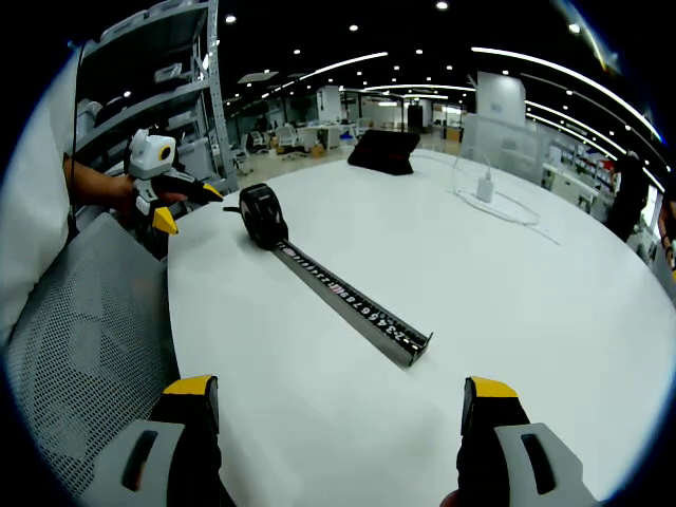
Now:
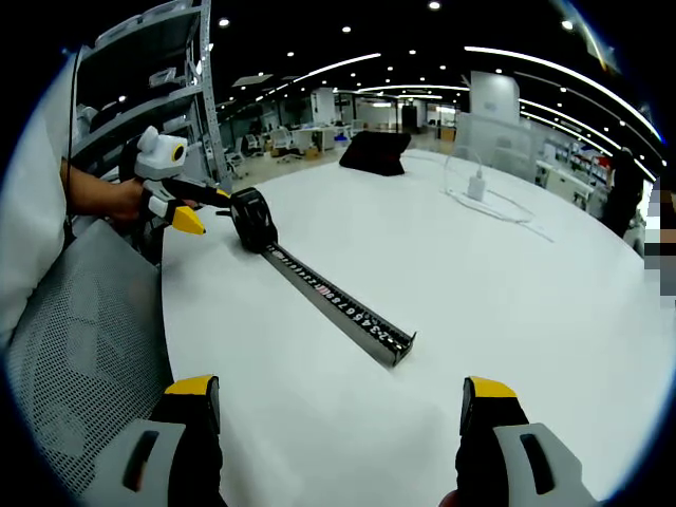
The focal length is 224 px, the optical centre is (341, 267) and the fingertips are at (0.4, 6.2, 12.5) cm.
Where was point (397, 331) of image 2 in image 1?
[414, 331]
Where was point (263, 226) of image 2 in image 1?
[274, 223]
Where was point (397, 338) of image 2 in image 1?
[414, 339]
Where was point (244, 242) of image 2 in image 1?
[253, 238]
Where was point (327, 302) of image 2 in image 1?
[342, 301]
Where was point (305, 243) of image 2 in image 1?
[312, 240]
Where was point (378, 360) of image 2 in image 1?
[394, 360]
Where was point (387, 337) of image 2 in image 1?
[403, 337]
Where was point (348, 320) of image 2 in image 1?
[363, 320]
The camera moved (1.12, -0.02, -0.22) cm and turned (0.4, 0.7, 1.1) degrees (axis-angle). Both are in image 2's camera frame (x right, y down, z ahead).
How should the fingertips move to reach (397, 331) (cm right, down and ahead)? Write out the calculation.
Same point in image 1: (414, 331)
Lens distortion: too large to triangulate
Depth ≈ 17.6 cm
Right of the camera ≈ 4.7 cm
Down from the camera ≈ 5.2 cm
From the fingertips = (right, down, depth) - fingertips = (4.7, 5.2, 17.6) - (0.4, 6.2, 12.5) = (4.3, -1.0, 5.1) cm
Between the fingers? no
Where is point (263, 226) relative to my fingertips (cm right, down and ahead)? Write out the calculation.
Same point in image 1: (274, 223)
Lens distortion: small
With the camera's turn undone = (274, 223) rotated by (-0.4, -0.7, -1.1) degrees = (270, 226)
Parallax in x = 270 - 263 = 7 px, too small to triangulate
Depth ≈ 29.4 cm
Right of the camera ≈ -10.7 cm
Down from the camera ≈ -5.7 cm
From the fingertips = (right, down, depth) - fingertips = (-10.7, -5.7, 29.4) - (0.4, 6.2, 12.5) = (-11.1, -11.9, 16.9) cm
Between the fingers? no
